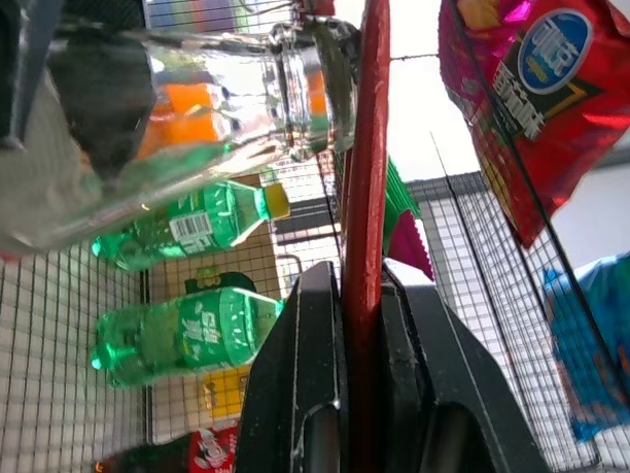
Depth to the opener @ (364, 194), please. The camera is 7.4 centimetres from the opener @ (364, 194).
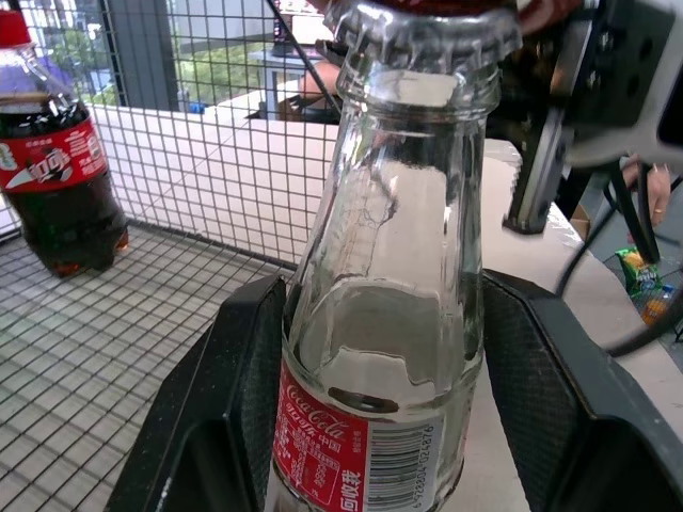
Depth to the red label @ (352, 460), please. The camera is 9.1 centimetres from the red label @ (352, 460).
